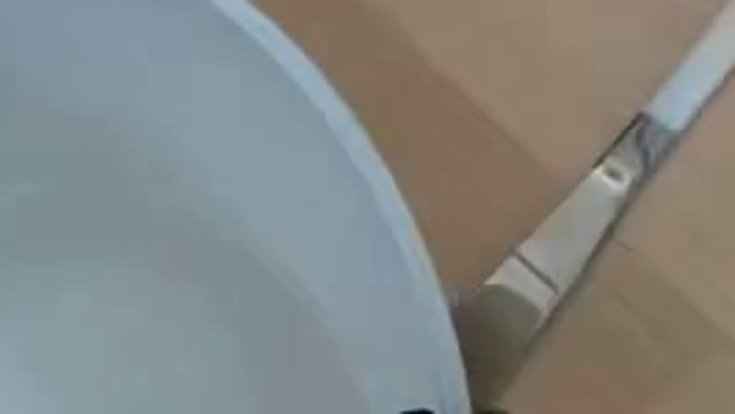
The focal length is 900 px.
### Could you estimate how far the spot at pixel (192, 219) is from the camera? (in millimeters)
Maybe 140 mm.

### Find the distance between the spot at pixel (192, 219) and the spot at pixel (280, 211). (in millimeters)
It comes to 17 mm.

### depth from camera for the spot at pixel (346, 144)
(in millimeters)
Close to 105 mm.

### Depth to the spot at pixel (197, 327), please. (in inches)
The depth is 5.6 in.

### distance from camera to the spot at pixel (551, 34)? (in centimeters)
Approximately 21.6 cm.

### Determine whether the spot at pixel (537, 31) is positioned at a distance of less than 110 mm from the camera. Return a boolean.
false

